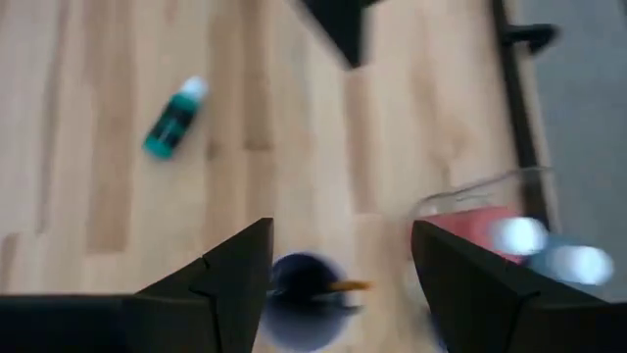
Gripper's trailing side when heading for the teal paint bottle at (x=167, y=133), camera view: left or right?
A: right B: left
A
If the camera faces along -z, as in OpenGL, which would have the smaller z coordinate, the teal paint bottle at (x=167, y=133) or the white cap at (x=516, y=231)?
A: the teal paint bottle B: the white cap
A
